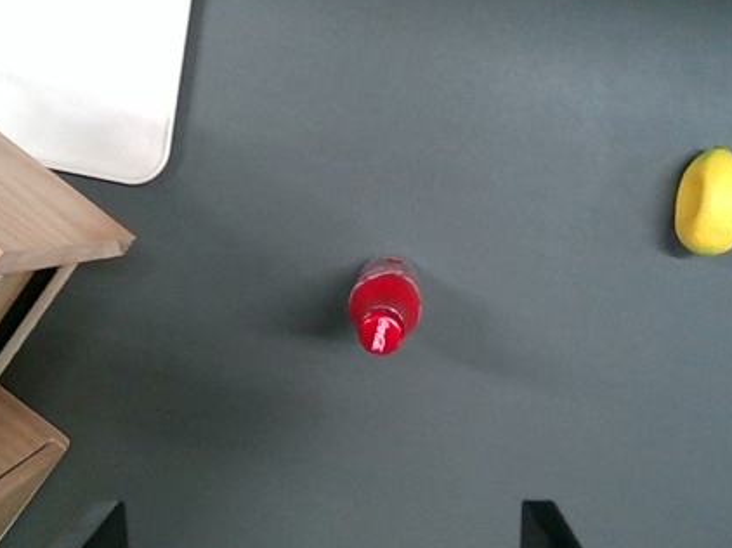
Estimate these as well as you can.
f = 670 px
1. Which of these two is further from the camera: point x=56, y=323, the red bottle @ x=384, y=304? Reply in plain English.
Between point x=56, y=323 and the red bottle @ x=384, y=304, the greater distance from the camera belongs to point x=56, y=323.
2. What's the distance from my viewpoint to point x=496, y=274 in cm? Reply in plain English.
Judging by eye, point x=496, y=274 is 58.8 centimetres from the camera.
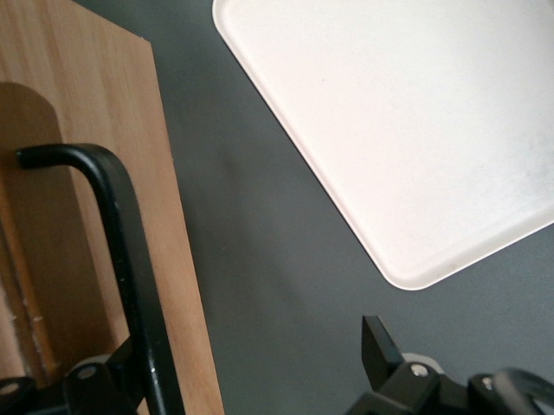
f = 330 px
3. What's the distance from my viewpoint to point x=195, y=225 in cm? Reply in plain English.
Judging by eye, point x=195, y=225 is 40.7 centimetres from the camera.
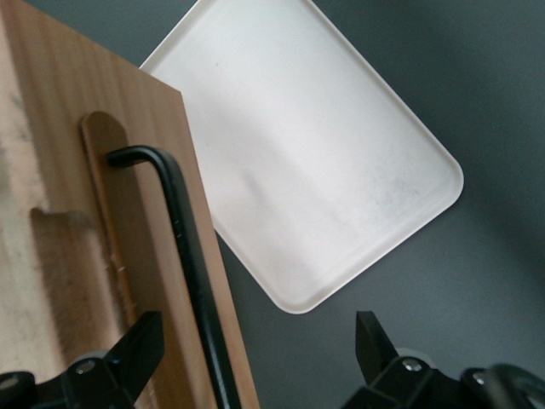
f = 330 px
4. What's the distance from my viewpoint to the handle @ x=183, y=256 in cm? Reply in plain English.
Judging by eye, the handle @ x=183, y=256 is 15.4 centimetres from the camera.
